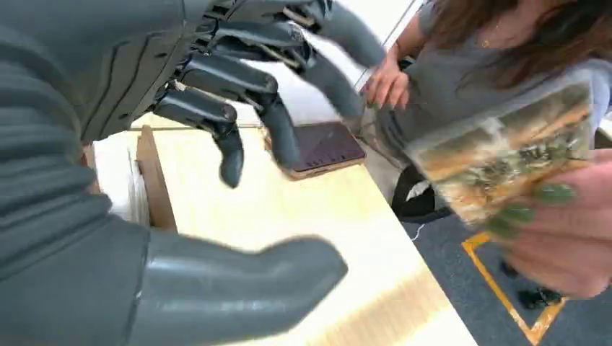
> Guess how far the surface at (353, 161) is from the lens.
47.1 cm
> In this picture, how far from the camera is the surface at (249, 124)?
40.0 cm
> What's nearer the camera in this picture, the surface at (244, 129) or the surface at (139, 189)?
The surface at (139, 189)
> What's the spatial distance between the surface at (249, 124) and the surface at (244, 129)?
1.0 cm
